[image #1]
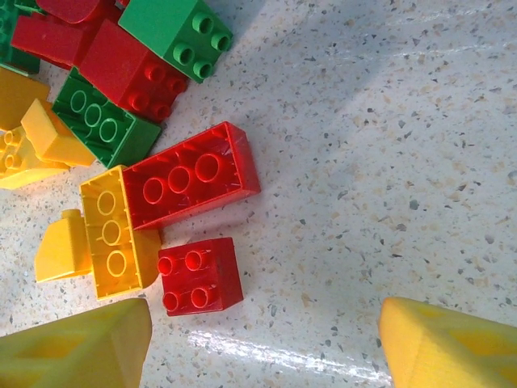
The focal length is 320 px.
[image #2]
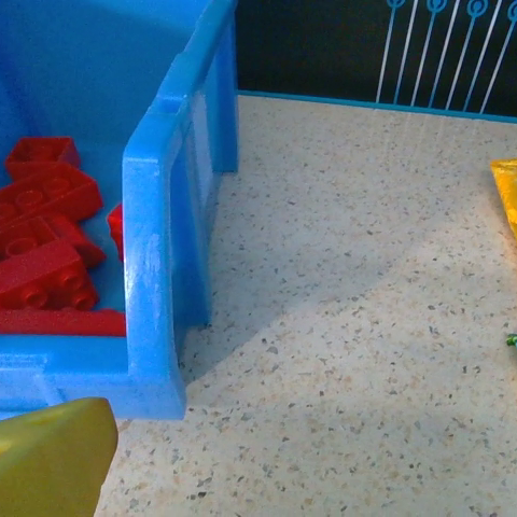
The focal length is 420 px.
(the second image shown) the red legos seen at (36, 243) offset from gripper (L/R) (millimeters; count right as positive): -143
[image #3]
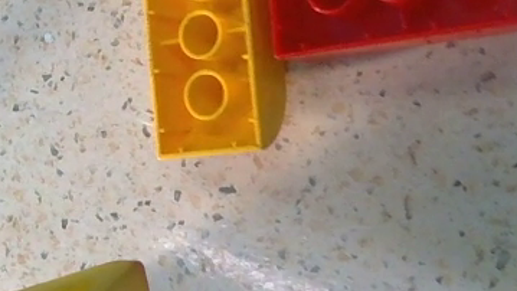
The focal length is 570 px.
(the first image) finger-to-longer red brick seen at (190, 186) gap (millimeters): 72
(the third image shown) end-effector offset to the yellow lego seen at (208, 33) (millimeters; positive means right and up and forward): -33, 17, 73
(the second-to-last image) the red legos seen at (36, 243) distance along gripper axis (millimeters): 124
